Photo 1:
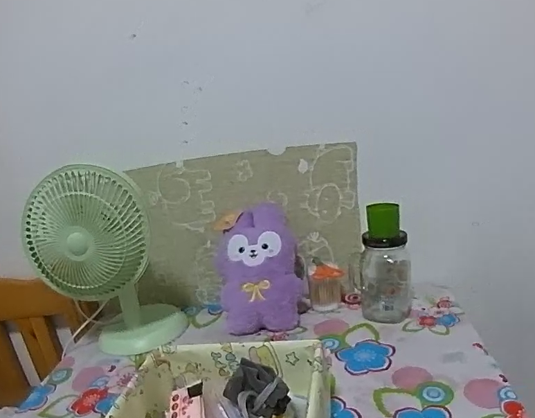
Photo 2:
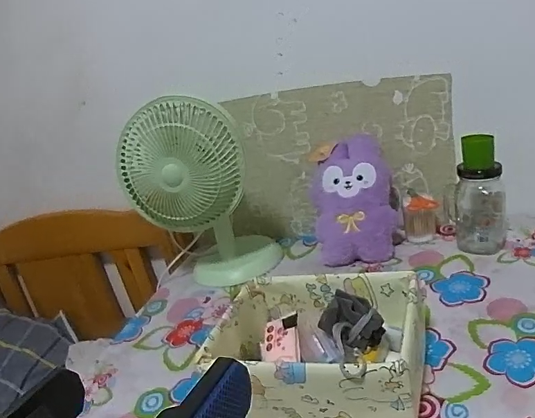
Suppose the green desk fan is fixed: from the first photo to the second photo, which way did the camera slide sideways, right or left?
left

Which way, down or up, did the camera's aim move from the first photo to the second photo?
down

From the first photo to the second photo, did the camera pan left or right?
left

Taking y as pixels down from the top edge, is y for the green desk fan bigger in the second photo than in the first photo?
no

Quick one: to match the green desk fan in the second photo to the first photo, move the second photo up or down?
down

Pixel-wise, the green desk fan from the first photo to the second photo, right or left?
right

